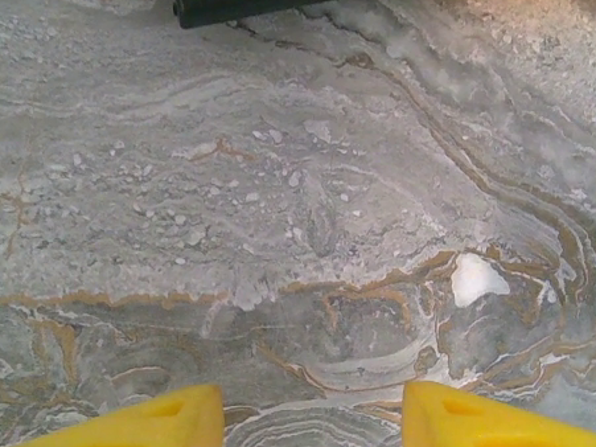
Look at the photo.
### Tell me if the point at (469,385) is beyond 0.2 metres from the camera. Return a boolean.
False

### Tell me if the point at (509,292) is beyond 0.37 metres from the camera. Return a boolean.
False

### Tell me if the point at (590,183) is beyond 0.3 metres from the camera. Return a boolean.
False

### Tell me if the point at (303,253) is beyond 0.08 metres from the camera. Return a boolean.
True

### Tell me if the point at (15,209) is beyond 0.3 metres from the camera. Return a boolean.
False

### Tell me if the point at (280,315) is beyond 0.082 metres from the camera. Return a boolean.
True

